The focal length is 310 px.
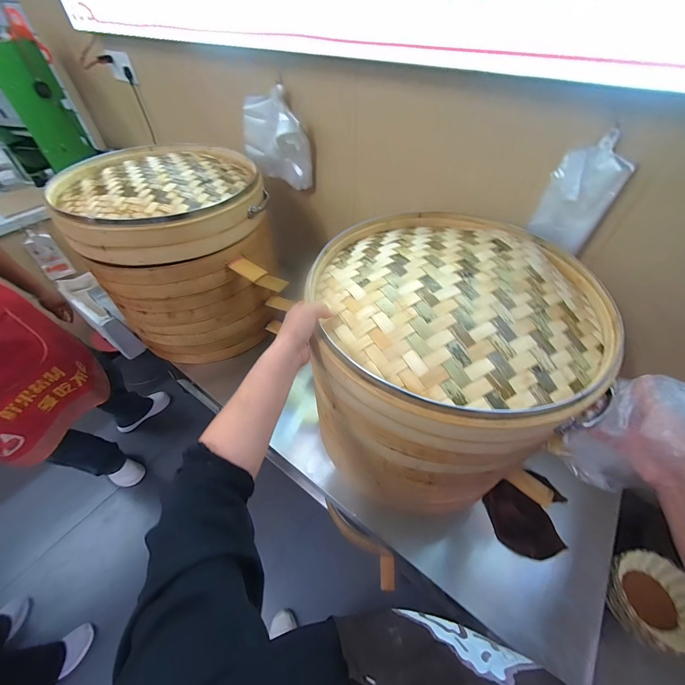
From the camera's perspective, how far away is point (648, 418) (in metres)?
0.363

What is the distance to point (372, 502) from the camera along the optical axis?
2.433 ft

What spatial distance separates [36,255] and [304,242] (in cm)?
141.9

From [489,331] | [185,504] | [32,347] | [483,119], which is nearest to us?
[185,504]

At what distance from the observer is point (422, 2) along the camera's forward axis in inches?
20.22

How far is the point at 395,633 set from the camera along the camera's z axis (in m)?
0.268

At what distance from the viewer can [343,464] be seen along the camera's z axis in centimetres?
71.1

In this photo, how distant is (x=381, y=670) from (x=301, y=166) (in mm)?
1057

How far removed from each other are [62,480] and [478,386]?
187.7cm

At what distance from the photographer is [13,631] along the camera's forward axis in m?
1.096

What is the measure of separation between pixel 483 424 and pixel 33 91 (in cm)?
222.9

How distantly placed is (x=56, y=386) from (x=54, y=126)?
1.349 m

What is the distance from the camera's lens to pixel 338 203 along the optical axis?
95.1cm

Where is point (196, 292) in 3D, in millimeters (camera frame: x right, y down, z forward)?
(-385, -130, 812)

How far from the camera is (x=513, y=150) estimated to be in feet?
1.939

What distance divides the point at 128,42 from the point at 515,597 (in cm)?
206.9

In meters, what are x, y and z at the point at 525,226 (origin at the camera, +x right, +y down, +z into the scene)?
(0.391, -0.248, 0.660)

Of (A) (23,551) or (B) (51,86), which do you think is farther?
(B) (51,86)

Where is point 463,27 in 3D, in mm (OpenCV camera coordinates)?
(194, -505, 495)

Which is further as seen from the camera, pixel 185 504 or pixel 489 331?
pixel 489 331

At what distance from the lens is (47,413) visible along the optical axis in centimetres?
100.7

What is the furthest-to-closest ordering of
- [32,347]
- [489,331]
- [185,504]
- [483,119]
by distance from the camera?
[32,347] > [483,119] > [489,331] > [185,504]
